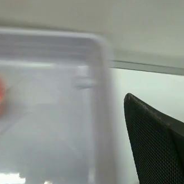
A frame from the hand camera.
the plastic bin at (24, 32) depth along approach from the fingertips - 33 centimetres
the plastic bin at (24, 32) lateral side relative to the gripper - left
